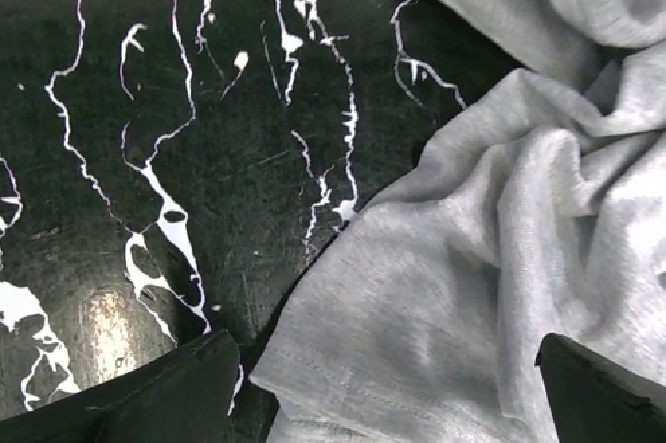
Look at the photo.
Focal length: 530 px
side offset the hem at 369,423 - Left: 0.008 m.
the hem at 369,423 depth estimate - 0.190 m.
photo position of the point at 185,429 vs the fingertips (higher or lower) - Lower.
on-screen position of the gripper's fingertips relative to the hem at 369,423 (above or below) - Above.
